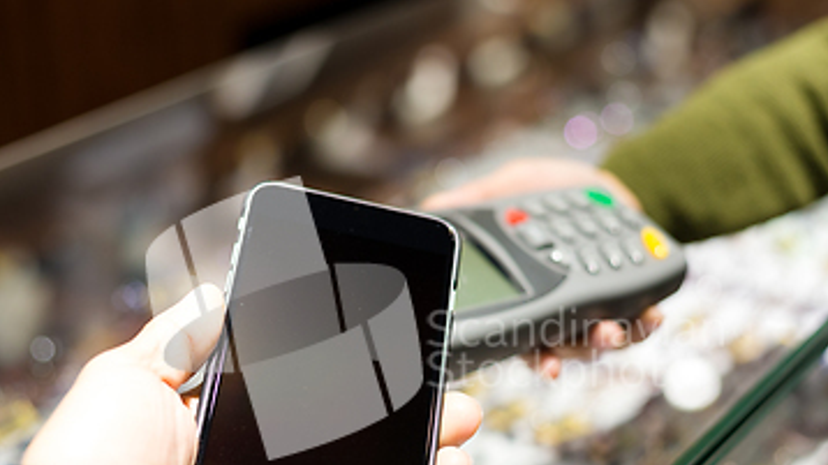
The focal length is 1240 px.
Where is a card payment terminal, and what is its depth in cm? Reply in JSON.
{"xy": [553, 271], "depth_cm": 51.8}
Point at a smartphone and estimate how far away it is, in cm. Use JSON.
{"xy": [322, 396], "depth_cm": 44.5}
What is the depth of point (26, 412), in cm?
56.5
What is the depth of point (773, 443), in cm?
60.7
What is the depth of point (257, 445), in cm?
43.3
